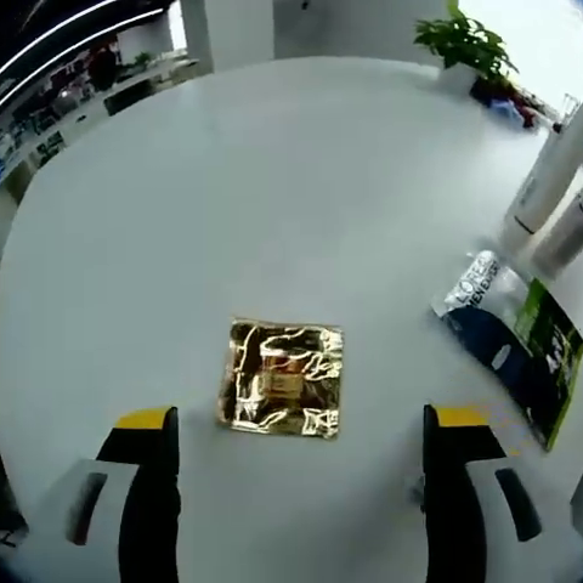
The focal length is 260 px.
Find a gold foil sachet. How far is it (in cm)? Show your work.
Pixel: (283, 371)
Edge pixels: (226, 374), (339, 382)
Apparent size = sqrt((339 - 226)**2 + (382 - 374)**2) = 113 px
Physical size ~ 6.2 cm
Distance = focal length * physical size / apparent size = 260 * 6.2 / 113 = 14.3 cm
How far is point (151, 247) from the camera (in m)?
0.19
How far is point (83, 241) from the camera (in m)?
0.20
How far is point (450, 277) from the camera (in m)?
0.16
